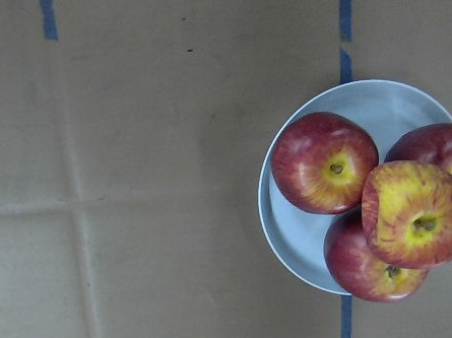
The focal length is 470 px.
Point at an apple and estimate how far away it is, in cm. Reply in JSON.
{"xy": [323, 158], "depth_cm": 33.6}
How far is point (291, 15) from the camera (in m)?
0.378
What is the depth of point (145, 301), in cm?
42.6
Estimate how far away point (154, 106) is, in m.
0.387
